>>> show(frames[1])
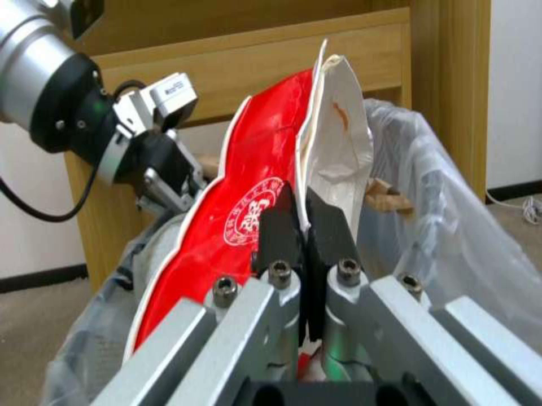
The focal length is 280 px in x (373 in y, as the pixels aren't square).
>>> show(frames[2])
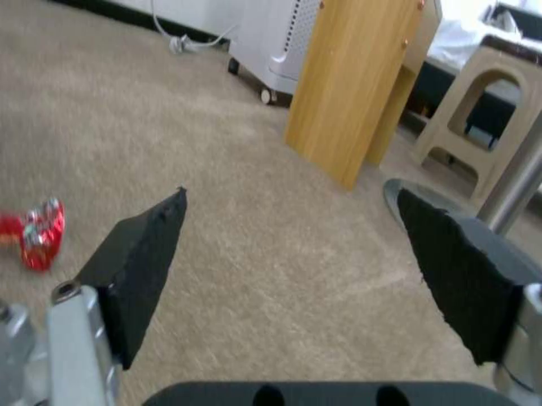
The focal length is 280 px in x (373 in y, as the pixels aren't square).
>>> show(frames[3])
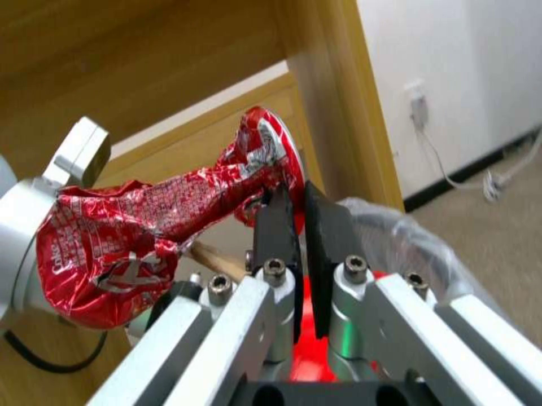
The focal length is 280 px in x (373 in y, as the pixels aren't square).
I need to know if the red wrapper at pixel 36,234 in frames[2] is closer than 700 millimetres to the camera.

Yes

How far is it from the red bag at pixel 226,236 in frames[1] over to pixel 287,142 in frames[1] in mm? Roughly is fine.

54 millimetres

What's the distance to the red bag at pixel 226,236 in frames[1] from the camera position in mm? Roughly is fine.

151 millimetres

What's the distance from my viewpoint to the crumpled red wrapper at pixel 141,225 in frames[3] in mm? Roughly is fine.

128 millimetres

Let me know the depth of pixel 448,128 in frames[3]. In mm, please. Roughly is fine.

1254 millimetres

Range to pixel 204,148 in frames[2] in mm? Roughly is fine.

598 millimetres

